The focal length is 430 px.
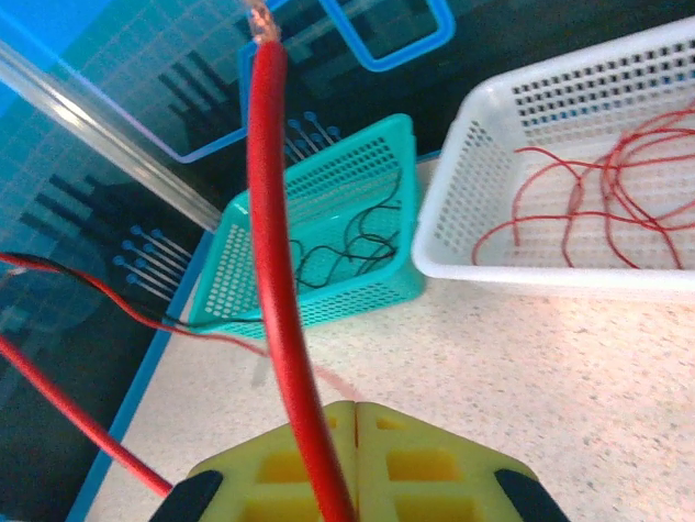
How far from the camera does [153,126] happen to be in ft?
2.62

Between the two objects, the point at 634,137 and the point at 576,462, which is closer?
the point at 576,462

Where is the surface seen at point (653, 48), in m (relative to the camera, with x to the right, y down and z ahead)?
(0.282, -0.195, 0.391)

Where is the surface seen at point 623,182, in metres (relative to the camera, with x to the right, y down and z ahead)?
(0.281, -0.080, 0.433)

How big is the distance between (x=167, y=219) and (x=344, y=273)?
50.5 centimetres

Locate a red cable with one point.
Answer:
(270, 217)

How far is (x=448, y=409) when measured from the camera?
42.2cm

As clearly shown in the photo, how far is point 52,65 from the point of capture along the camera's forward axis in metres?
0.72

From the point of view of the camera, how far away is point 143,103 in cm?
75.2

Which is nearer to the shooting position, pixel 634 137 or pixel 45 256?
pixel 634 137

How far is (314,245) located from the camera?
0.69 meters

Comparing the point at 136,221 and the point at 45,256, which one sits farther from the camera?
the point at 136,221

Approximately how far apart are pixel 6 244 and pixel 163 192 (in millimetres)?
295

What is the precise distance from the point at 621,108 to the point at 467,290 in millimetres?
247

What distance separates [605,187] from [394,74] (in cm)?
30.3

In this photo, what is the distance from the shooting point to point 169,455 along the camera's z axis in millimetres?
634

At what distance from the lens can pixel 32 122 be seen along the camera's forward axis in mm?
750

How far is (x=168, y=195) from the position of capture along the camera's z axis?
36.22 inches
